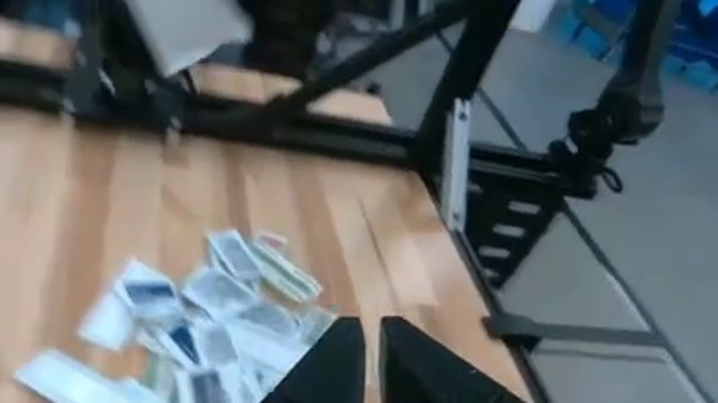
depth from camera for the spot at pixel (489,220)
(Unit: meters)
0.820
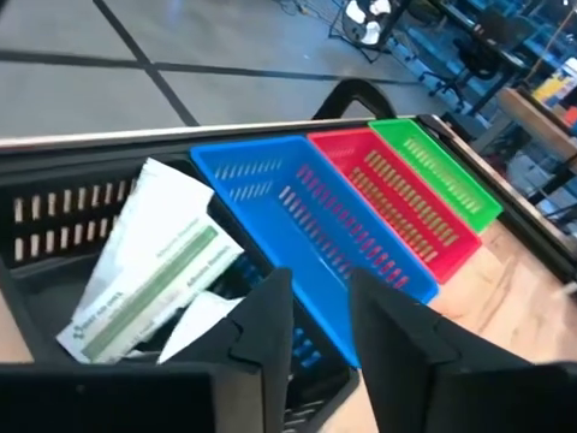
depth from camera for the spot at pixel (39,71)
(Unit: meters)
1.572
